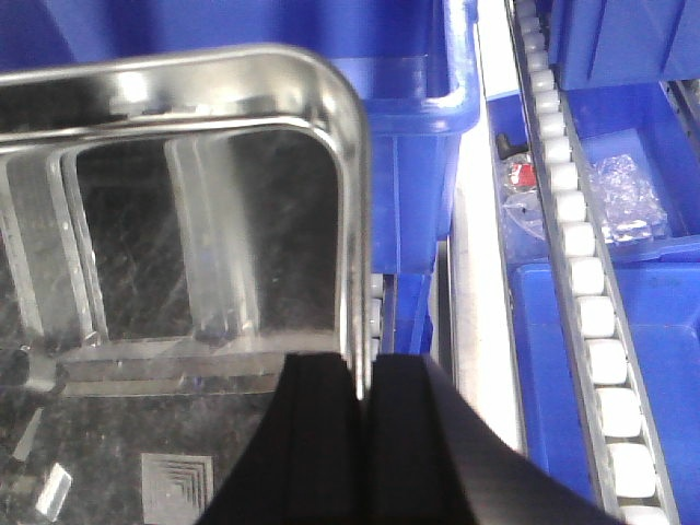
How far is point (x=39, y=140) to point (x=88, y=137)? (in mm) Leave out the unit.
21
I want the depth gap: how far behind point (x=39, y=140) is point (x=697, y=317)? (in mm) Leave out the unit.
742
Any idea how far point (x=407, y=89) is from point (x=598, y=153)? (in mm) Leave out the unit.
722
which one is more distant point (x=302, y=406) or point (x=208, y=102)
point (x=208, y=102)
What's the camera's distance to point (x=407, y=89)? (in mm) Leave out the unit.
595
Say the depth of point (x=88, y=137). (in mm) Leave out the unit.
213
